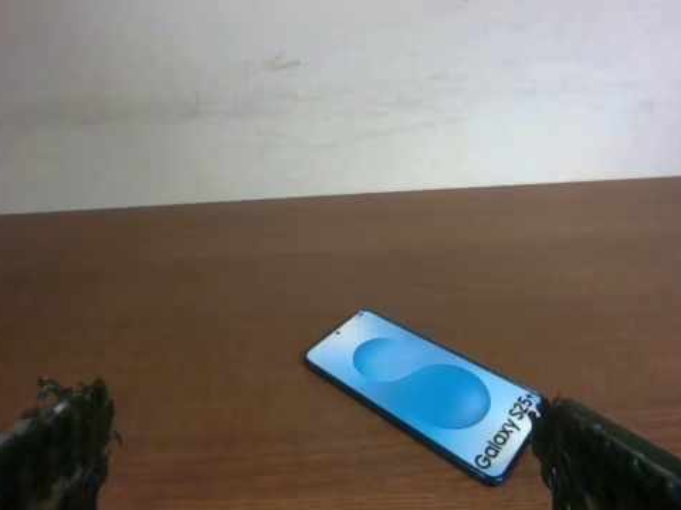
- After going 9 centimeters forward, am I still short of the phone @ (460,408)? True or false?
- true
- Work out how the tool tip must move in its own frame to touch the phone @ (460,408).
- It's 8.2 centimeters right, 14.6 centimeters down and 15.2 centimeters forward.
